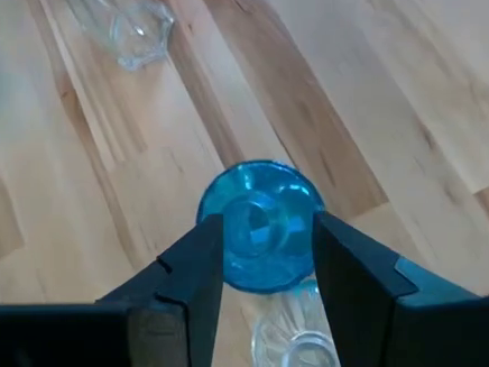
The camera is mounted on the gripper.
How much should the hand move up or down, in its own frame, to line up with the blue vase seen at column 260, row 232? 27mm down.
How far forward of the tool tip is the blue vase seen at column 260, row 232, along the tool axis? 43mm.
